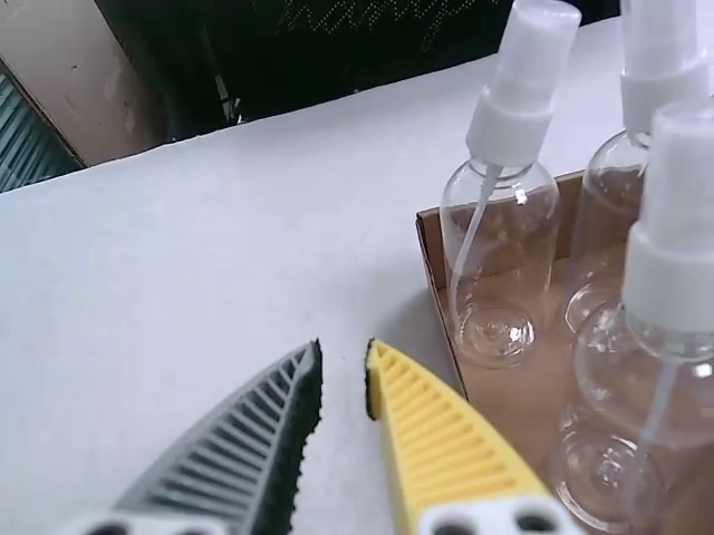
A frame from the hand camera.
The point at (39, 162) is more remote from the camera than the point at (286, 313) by 64.4cm.
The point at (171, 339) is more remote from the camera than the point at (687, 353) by 17.3cm.
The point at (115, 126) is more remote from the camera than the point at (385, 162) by 66.2cm.
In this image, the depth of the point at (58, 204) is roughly 39.0cm.
